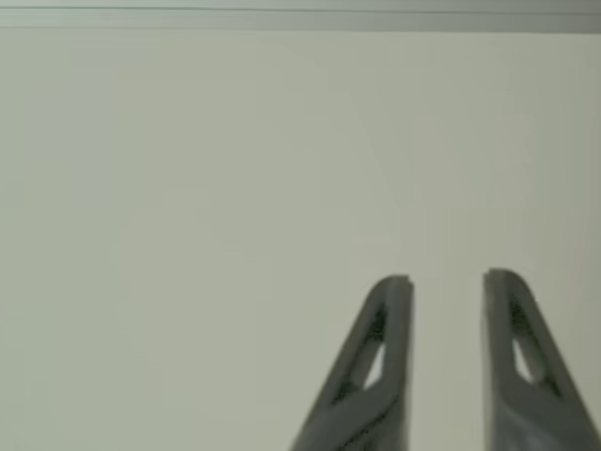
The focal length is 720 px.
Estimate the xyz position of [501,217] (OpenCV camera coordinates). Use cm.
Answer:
(21.3, -0.9, 74.4)

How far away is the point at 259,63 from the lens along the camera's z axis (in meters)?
0.72

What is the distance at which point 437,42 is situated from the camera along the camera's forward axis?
26.55 inches

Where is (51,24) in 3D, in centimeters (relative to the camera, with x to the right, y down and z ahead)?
(-23.0, -19.0, 73.2)

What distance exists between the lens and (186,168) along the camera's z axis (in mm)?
783

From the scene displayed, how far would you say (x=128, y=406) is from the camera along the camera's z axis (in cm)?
95.1

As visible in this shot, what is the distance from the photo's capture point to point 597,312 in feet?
2.54

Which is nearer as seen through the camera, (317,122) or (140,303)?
(317,122)

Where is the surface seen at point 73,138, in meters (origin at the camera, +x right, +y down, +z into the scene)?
(-0.226, -0.088, 0.788)

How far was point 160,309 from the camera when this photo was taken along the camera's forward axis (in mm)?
873

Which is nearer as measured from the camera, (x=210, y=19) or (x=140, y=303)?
(x=210, y=19)

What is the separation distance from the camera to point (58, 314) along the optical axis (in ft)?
2.95

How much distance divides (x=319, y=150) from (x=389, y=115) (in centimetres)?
8.2

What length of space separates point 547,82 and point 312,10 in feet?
0.77

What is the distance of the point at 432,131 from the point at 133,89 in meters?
0.30

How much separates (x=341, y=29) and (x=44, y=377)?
574 millimetres

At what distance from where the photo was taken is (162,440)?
97.0 cm

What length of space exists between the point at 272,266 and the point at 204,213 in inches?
3.72

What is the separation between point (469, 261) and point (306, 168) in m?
0.20

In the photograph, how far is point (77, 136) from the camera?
0.79 m
